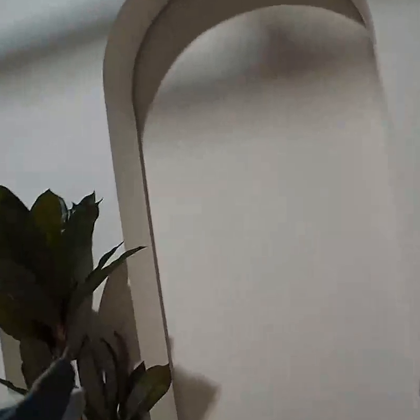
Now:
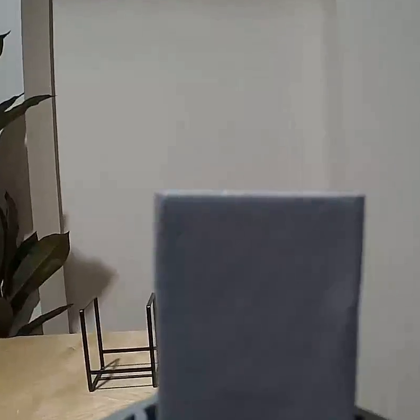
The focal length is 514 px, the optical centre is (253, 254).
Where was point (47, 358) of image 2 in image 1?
out of view
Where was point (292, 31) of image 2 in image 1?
[357, 146]
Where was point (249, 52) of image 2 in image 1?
[320, 172]
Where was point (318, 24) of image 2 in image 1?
[382, 135]
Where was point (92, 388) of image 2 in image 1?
out of view
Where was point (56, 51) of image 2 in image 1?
[150, 194]
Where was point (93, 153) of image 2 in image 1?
[190, 280]
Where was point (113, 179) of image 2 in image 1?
[209, 301]
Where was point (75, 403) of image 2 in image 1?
out of view
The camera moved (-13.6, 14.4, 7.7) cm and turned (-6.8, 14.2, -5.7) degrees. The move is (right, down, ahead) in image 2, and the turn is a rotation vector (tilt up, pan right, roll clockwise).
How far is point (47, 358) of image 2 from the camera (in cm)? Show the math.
Same point in image 1: out of view, so can't triangulate
Depth ≈ 104.0 cm
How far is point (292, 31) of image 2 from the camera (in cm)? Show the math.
Same point in image 1: (357, 146)
Lens distortion: too large to triangulate
Depth ≈ 142.9 cm
